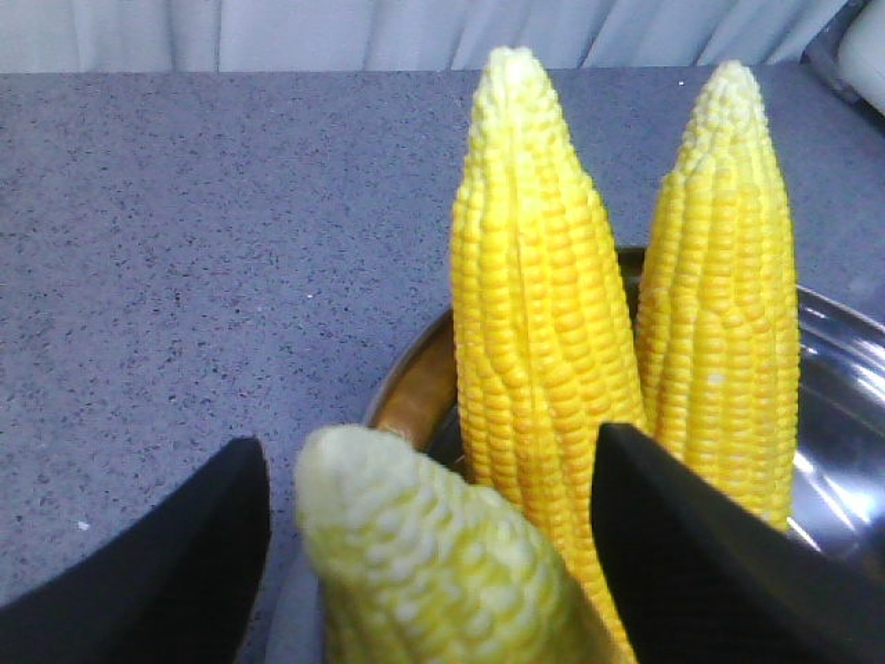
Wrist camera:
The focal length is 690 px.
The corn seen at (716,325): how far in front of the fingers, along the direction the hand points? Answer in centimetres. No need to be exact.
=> 8
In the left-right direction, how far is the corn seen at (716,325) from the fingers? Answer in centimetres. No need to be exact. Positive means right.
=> 8
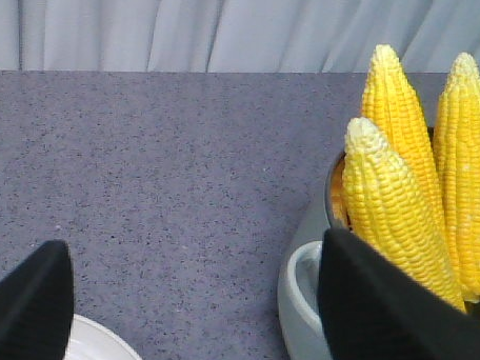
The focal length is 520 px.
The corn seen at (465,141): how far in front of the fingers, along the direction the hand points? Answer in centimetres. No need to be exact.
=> 25
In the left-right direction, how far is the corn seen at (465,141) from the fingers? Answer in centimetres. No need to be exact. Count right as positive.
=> 20
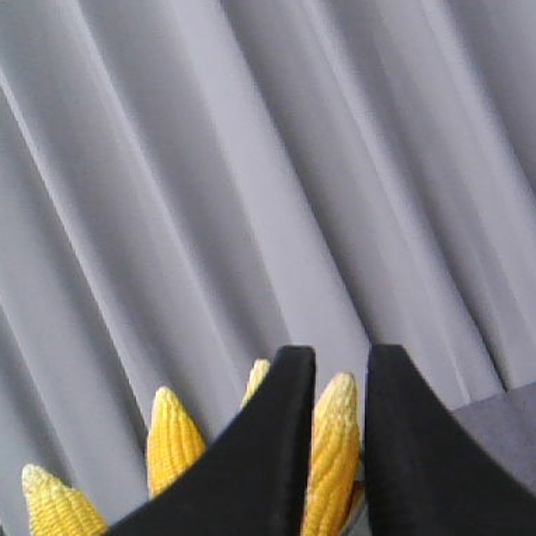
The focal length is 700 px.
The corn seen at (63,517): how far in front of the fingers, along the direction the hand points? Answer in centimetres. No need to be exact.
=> 26
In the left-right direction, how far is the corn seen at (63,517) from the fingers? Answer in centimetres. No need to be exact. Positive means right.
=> -18
